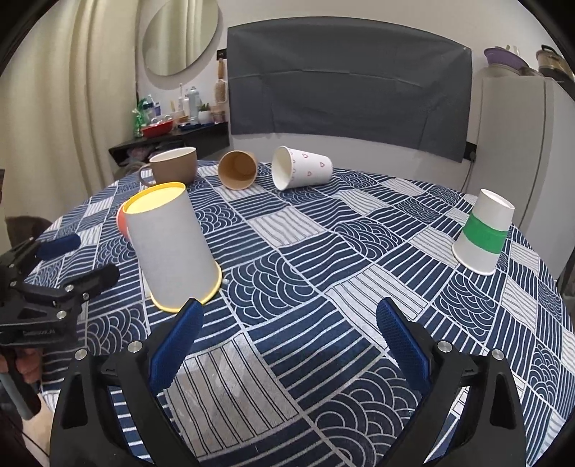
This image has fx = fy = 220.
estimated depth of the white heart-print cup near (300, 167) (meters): 0.334
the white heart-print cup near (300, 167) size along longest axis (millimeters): 108
